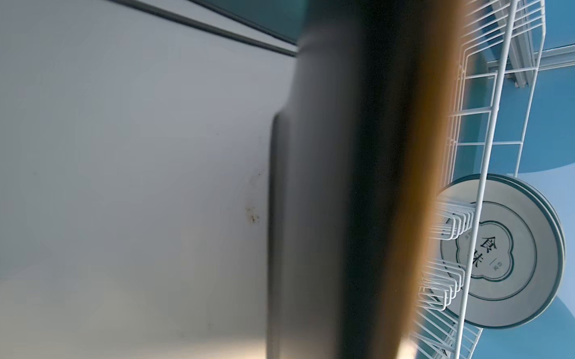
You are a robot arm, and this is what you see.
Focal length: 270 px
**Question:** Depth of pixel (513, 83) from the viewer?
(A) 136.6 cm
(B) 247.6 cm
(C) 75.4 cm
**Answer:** C

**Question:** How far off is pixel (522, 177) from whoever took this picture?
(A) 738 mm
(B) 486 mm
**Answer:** A

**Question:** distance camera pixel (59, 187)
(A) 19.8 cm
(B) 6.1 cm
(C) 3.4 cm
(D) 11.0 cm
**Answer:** D

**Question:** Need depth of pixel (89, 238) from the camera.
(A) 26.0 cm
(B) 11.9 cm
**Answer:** B

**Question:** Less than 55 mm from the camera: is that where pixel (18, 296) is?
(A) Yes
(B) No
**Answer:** B

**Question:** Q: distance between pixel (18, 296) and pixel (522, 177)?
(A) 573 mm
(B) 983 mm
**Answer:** B

